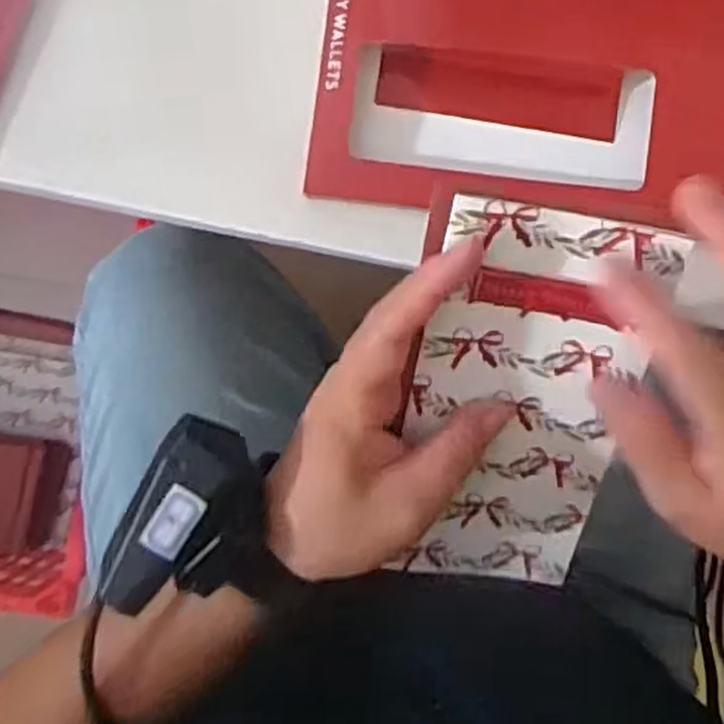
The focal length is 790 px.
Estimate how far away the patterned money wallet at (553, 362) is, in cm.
31.5
